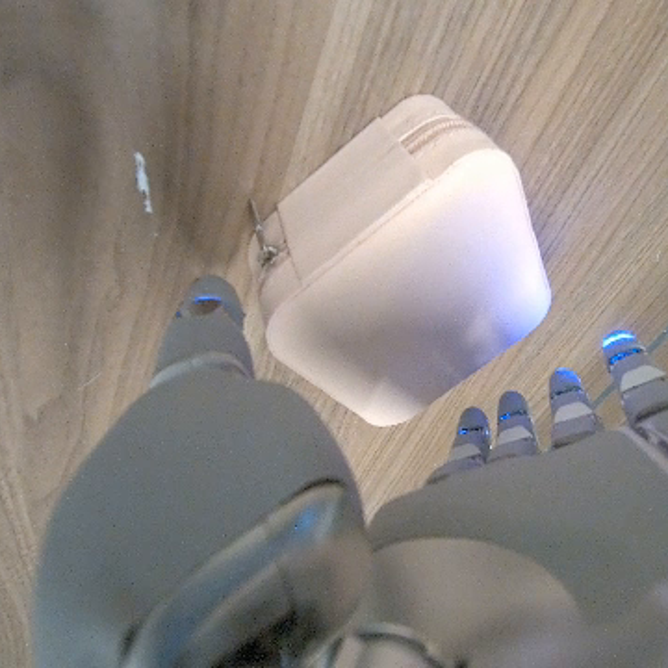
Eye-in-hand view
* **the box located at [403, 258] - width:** 4 inches
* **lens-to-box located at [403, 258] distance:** 5 inches
